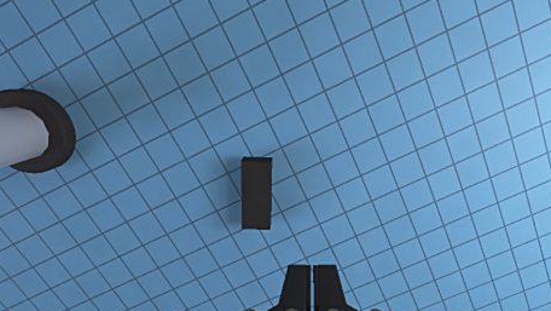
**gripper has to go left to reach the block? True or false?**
True

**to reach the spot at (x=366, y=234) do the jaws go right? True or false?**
True

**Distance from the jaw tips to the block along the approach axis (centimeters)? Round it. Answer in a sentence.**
Ignoring sideways offset, the block is ahead of the fingertips along the gripper's pointing direction by 24 cm.

